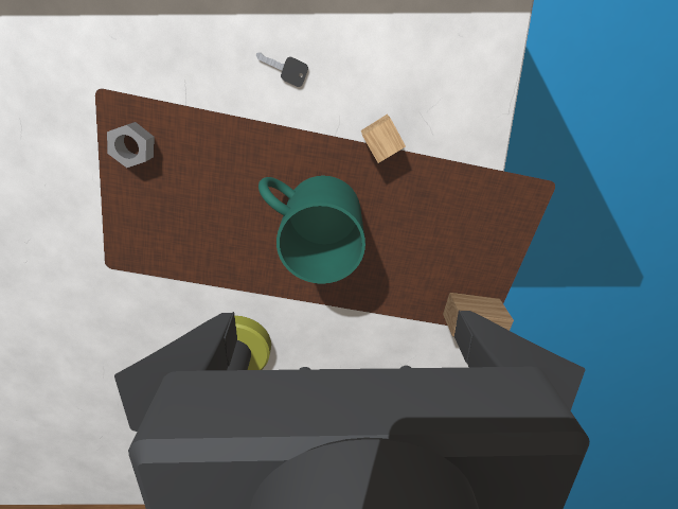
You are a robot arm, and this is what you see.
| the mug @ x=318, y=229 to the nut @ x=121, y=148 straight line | 8.9 inches |
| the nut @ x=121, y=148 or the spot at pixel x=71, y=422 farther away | The spot at pixel x=71, y=422 |
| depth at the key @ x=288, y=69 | 15.9 inches |
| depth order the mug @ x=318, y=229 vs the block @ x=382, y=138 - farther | The mug |
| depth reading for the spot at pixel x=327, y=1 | 15.0 inches |
